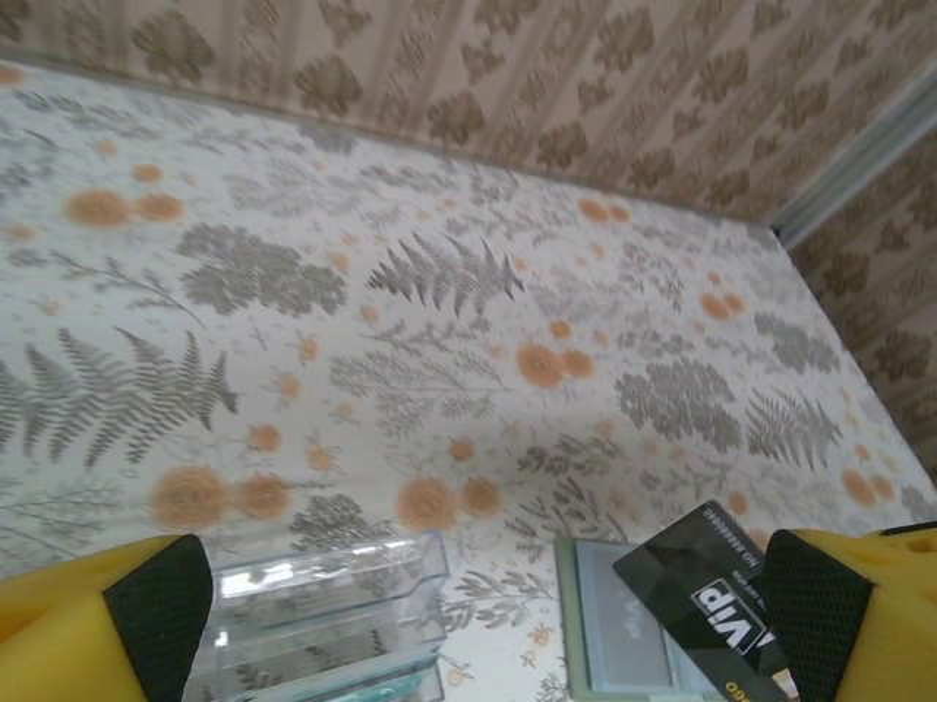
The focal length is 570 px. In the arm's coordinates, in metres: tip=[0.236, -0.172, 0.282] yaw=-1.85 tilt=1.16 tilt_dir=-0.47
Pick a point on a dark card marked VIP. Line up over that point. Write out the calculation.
Dark card marked VIP: at (706, 590)
Where the gripper would land: below the image
Offset right in the image ~ 0.136 m
Offset up in the image ~ 0.034 m
Image right, in the arm's axes = (cos(yaw), sin(yaw)) = (cos(-1.85), sin(-1.85)) = (-0.276, -0.961)
Image up, in the arm's axes = (-sin(yaw), cos(yaw)) = (0.961, -0.276)
Move = offset right * image right + offset up * image up = 0.136 * (-0.276, -0.961) + 0.034 * (0.961, -0.276) = (-0.005, -0.140) m
Target = tip + move = (0.236, -0.172) + (-0.005, -0.140) = (0.231, -0.312) m
Length of the move = sqrt((-0.005)**2 + (-0.140)**2) = 0.140 m
Lined up already (within 0.02 m)? 0.140 >= 0.02, so no
